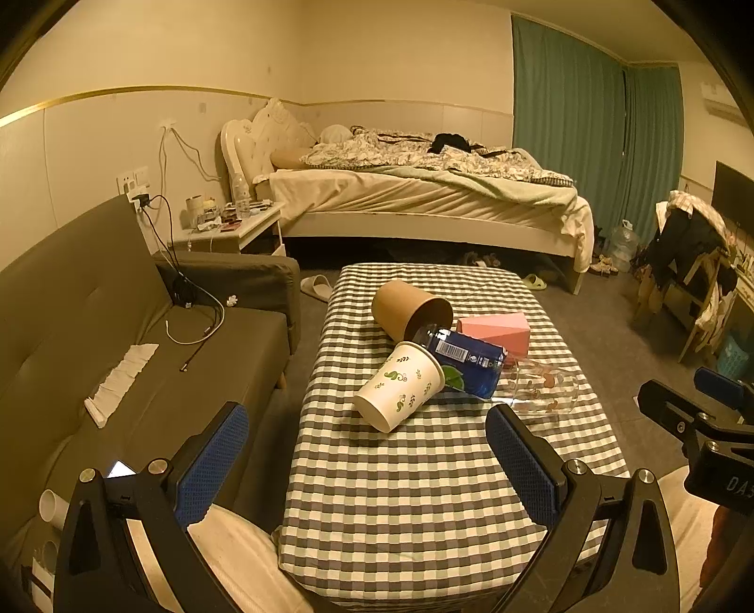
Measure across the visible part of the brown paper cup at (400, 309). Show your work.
Real size ≈ 9.7 cm
Endpoints: (374, 318), (441, 297)
Apparent size = √((441 - 374)² + (318 - 297)²) = 70 px
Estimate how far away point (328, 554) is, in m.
0.188
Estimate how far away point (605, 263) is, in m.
1.760
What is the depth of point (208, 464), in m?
0.074
